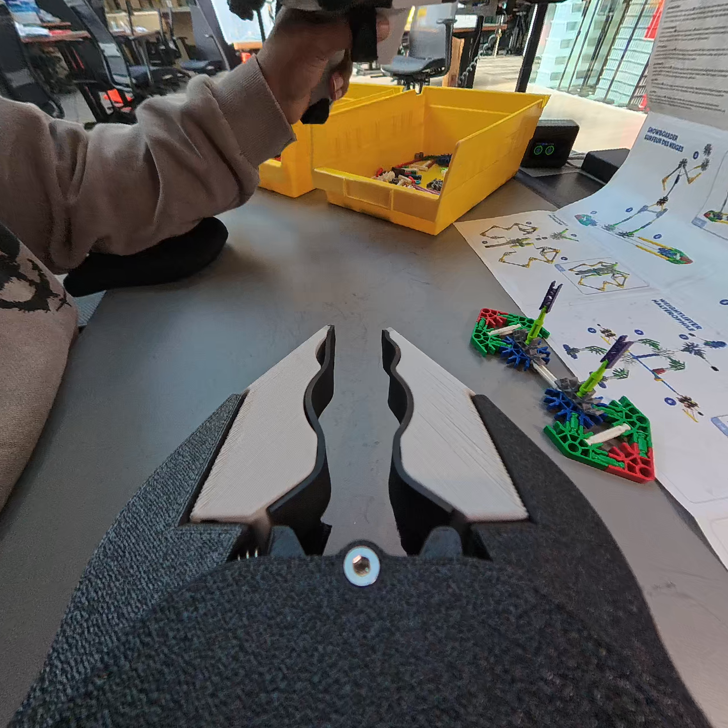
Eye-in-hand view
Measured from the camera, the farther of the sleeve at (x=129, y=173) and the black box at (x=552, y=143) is the black box.
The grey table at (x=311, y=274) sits 349 mm from the camera.
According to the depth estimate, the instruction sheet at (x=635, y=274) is 325 mm from the camera.
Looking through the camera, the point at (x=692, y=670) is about 135 mm away.
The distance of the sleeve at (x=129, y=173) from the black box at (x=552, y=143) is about 606 mm.
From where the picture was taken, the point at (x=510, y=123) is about 388 mm away.
